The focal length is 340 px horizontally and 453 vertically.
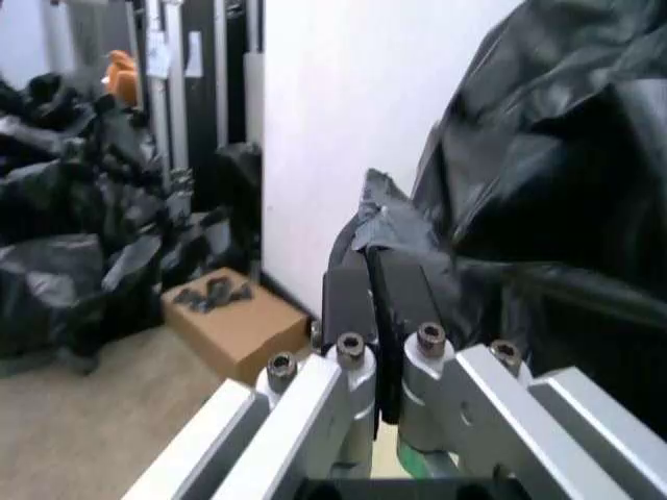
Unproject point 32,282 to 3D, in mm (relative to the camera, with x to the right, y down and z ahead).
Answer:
(-513, 42, 582)

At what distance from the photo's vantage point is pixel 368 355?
0.294 feet

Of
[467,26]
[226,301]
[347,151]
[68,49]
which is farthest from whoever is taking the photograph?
[68,49]

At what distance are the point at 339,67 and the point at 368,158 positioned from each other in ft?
0.43

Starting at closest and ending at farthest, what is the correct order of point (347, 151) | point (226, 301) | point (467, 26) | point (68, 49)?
point (467, 26)
point (347, 151)
point (226, 301)
point (68, 49)

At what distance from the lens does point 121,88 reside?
192.9 cm

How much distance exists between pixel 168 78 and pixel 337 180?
2.585 ft

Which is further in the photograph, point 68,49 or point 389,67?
point 68,49

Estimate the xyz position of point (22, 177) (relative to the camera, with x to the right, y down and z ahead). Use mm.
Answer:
(-675, -120, 740)

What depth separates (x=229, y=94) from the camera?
1.21 m

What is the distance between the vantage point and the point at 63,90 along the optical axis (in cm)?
109.0

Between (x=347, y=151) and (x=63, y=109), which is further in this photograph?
(x=63, y=109)

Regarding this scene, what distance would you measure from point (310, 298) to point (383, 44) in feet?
1.28

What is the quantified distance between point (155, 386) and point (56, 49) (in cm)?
116.8

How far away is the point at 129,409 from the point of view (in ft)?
1.94

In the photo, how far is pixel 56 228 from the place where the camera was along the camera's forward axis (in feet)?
2.64

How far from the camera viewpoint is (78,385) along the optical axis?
61.8 centimetres

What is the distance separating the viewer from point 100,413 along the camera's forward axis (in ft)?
1.89

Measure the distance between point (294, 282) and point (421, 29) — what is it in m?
0.46

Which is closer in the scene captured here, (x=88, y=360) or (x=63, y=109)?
(x=88, y=360)

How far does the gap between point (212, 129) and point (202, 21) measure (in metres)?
0.26

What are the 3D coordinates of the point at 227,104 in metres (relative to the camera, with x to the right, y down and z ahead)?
(-0.366, -0.393, 1.217)

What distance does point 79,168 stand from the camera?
0.83m
